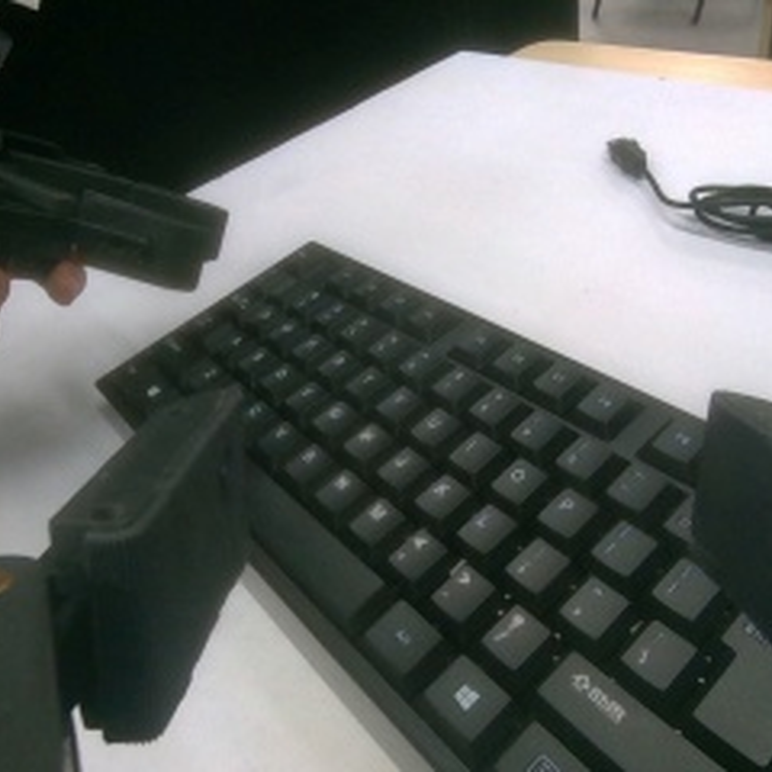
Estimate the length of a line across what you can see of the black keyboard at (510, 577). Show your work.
True size ≈ 12.5 cm
Edge pixels: (373, 700), (693, 416)
Size in the image = sqrt((693 - 373)^2 + (700 - 416)^2) = 428 px
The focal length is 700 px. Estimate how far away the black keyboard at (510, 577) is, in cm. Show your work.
Distance = focal length * true size / size in the image = 700 * 12.5 / 428 = 20.4 cm
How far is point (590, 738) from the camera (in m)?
0.16
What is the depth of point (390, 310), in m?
0.29
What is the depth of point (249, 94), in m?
0.62
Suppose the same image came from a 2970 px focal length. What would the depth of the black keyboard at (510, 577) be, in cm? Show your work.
Distance = focal length * true size / size in the image = 2970 * 12.5 / 428 = 86.7 cm
